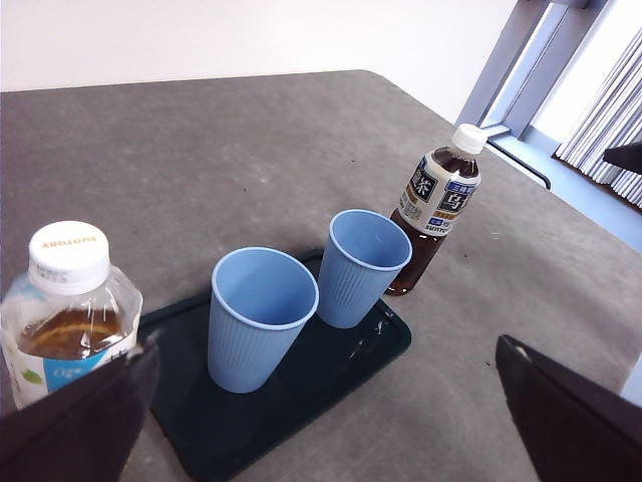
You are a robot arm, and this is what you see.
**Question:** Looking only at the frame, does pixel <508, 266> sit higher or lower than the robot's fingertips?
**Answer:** higher

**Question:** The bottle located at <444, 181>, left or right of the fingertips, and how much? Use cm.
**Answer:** right by 11.1 cm

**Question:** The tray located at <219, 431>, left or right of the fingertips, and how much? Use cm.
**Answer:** left by 8.7 cm

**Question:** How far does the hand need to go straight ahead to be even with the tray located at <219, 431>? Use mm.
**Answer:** 180 mm

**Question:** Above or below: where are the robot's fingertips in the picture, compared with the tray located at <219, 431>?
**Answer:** above

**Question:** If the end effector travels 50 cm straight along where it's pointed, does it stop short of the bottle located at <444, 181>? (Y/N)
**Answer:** N

